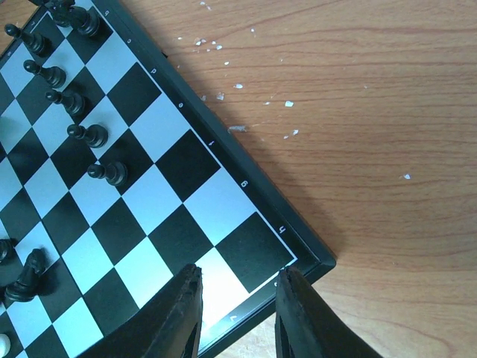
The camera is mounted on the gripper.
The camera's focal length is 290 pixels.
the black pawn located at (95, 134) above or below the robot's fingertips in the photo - above
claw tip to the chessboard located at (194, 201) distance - 8 cm
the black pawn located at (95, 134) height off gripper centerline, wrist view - up by 1 cm
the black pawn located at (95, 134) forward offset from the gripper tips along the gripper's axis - 11 cm
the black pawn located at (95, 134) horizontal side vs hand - left
